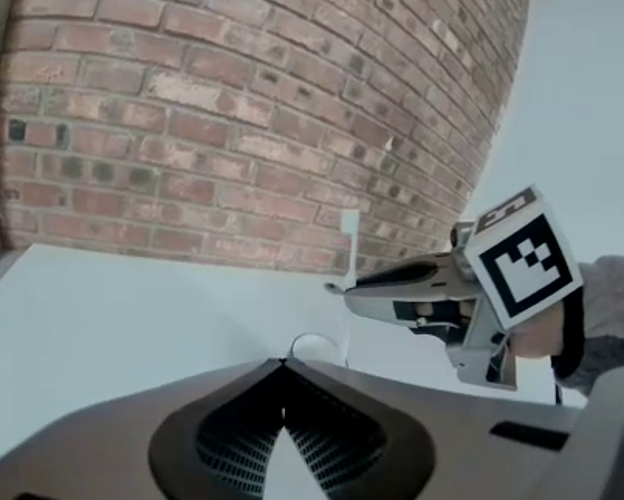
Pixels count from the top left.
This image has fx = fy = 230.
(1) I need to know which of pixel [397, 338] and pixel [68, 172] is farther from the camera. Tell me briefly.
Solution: I think pixel [397, 338].
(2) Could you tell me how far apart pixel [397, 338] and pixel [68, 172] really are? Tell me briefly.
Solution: 77.4cm
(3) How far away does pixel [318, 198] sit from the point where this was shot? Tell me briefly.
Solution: It's 54.8cm away.
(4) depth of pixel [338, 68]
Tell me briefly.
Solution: Somewhere near 41.1cm.
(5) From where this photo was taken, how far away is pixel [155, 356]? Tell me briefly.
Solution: Looks like 26.4cm.
